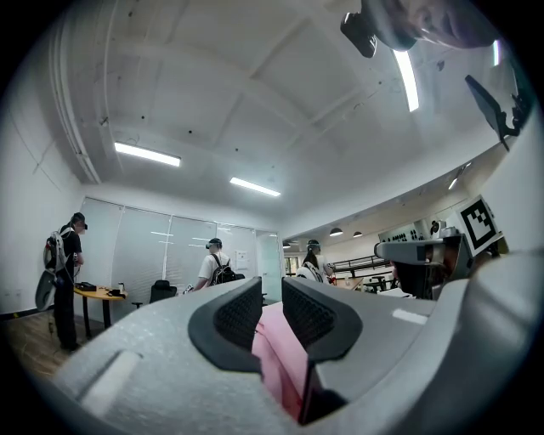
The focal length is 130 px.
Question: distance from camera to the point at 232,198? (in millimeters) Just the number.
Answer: 3765

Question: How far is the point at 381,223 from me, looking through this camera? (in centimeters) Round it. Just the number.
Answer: 544

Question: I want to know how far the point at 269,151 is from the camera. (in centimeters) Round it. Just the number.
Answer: 299

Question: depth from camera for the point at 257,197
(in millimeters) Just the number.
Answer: 4390

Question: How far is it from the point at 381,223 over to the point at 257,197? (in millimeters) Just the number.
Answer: 6313

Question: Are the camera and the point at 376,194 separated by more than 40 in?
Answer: Yes

